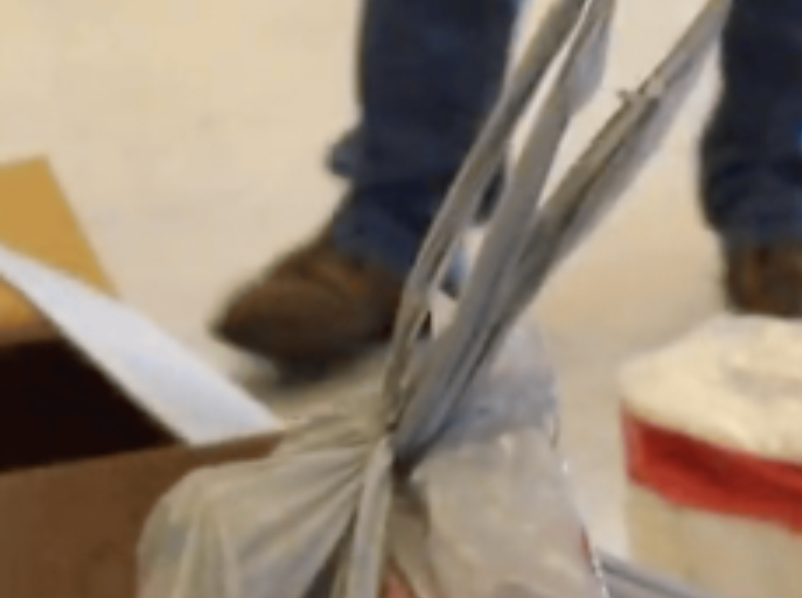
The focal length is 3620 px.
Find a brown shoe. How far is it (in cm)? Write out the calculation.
Position in the image: (313, 309)
Edge pixels: (215, 330), (401, 292)
Size in pixels = √((401 - 215)² + (330 - 292)²) = 190 px
True size ≈ 13.7 cm
Depth = focal length × true size / size in pixels = 3620 × 13.7 / 190 = 261.0 cm
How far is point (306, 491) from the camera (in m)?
1.328
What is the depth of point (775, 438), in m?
1.756
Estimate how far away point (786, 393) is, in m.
1.797
